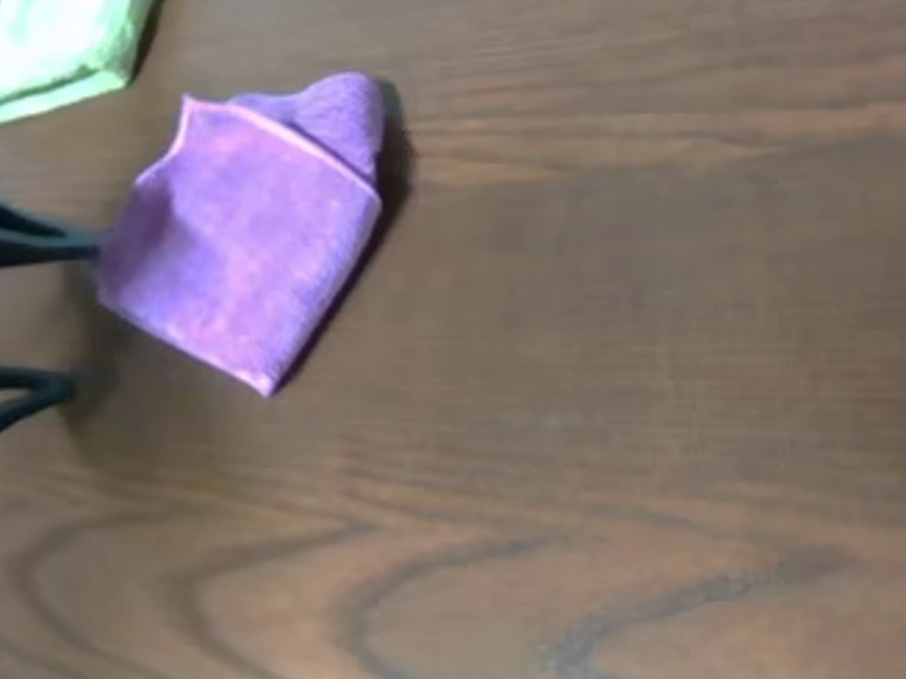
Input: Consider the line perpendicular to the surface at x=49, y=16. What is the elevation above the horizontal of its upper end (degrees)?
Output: 87°
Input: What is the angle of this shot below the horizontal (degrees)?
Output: 51°
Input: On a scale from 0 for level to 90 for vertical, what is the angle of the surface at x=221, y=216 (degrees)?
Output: 14°
